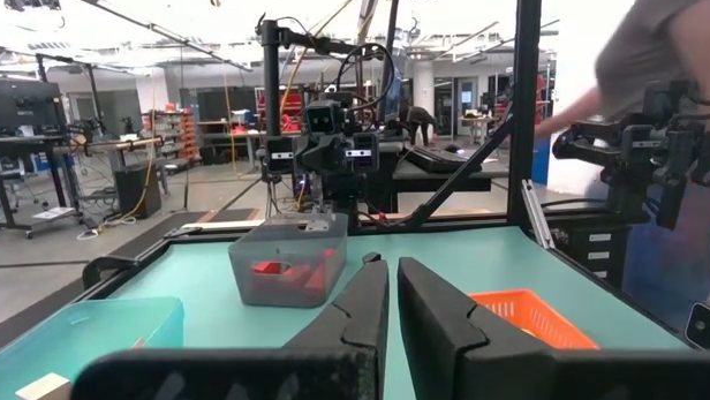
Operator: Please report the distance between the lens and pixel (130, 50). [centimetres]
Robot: around 428.5 cm
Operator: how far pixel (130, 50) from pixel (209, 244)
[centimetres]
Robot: around 452.3 cm
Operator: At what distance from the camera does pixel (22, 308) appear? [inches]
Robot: around 81.4 in
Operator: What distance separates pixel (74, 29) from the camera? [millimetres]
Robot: around 4099 mm
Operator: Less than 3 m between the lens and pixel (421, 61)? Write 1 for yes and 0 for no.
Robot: 0
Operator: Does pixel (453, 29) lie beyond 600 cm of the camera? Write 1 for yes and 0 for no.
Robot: 0
